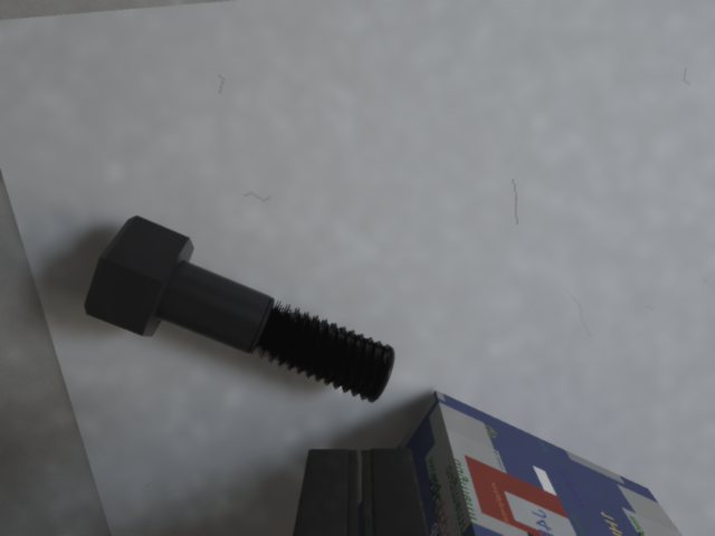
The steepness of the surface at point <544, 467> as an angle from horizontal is 90 deg.
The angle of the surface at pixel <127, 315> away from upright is 90 deg.
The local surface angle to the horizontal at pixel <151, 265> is 60 deg.
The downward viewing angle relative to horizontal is 70 deg.
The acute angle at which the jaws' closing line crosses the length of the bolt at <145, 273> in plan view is 26 deg.
